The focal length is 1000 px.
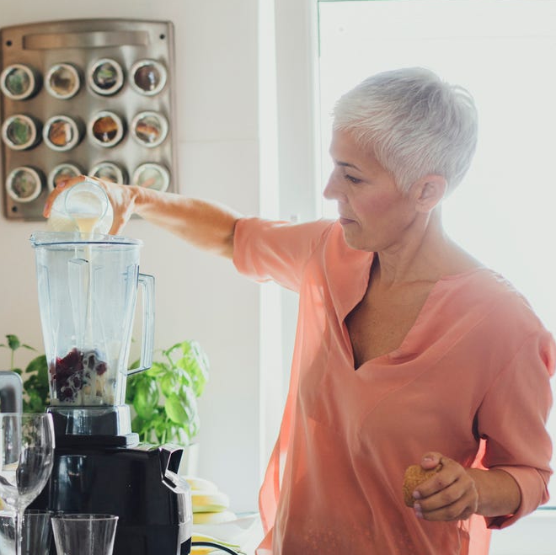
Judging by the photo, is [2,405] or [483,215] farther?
[483,215]

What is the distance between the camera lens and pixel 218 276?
2142 millimetres

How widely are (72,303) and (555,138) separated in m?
1.28

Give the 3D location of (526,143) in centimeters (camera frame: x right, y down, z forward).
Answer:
(57, -31, 232)

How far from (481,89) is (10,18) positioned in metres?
1.09

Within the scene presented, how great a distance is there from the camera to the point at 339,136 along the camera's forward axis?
1.43m

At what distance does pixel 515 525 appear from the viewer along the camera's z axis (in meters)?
2.25

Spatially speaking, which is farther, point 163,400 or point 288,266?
point 163,400

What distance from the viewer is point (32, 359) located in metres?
2.16

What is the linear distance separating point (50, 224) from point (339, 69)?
1002 mm

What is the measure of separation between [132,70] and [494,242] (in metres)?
0.91

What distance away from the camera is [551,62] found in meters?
2.34

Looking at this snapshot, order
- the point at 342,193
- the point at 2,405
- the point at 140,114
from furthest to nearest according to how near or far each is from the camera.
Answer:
the point at 140,114, the point at 2,405, the point at 342,193

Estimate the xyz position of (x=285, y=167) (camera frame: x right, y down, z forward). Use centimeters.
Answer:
(2, -25, 230)

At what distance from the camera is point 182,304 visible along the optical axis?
215cm

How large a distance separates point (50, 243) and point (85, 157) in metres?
0.67

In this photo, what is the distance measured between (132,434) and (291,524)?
0.26 meters

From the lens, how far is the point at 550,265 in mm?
2314

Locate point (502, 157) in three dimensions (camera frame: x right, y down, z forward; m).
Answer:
(0.52, -0.28, 2.32)

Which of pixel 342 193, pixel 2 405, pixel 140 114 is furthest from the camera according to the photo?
pixel 140 114

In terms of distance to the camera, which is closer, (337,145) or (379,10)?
(337,145)

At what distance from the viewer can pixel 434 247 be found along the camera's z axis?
146 centimetres

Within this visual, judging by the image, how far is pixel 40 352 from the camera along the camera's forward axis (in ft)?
7.02
